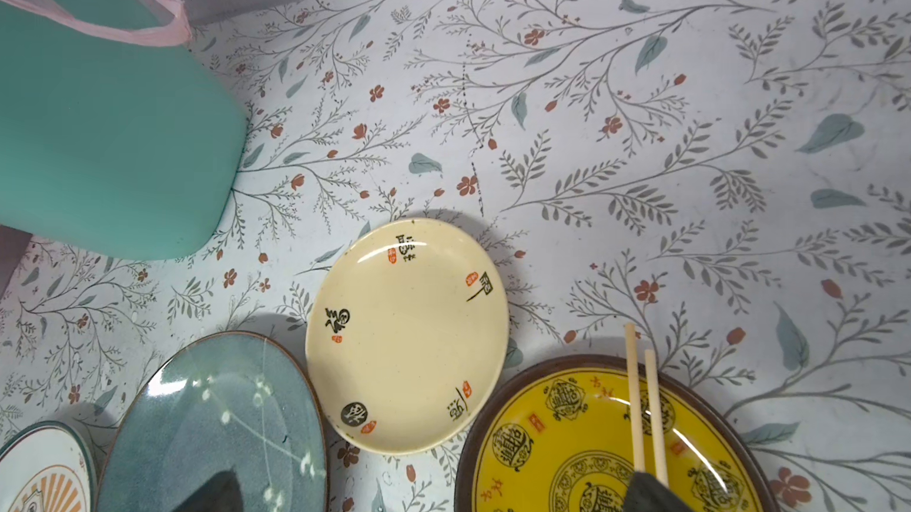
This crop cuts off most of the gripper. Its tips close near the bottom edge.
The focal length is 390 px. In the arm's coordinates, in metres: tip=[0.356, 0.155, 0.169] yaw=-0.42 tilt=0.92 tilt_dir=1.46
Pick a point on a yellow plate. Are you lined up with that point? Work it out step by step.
Yellow plate: pixel (516, 477)
Going straight down, the gripper lands at: (535, 472)
Gap right in the image: about -0.011 m
Gap up in the image: about -0.003 m
Image right, in the arm's axes = (cos(yaw), sin(yaw)) = (cos(-0.42), sin(-0.42)) = (0.913, -0.408)
Image up, in the arm's axes = (-sin(yaw), cos(yaw)) = (0.408, 0.913)
Move = gap right * image right + gap up * image up = -0.011 * (0.913, -0.408) + (-0.003) * (0.408, 0.913) = (-0.011, 0.002) m
Goal = tip + move = (0.356, 0.155) + (-0.011, 0.002) = (0.345, 0.157) m
Distance to move = sqrt((-0.011)^2 + 0.002^2) = 0.011 m
Lined up (within 0.02 m)? 0.011 < 0.02, so yes
